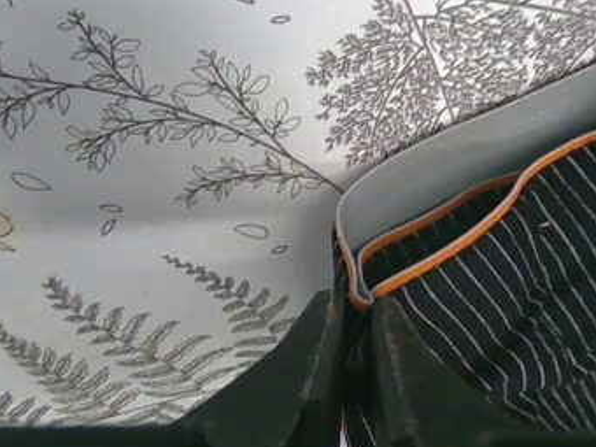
Estimate depth: point (428, 179). [millimeters] Answer: 170 mm
Which is further off, point (39, 342) or point (411, 86)? Answer: Point (39, 342)
Point (277, 349) is how far from the camera? [millimeters] Answer: 109 mm
Estimate how far point (277, 349) lies from point (428, 179) in the physical scene. [millimeters] Answer: 77 mm
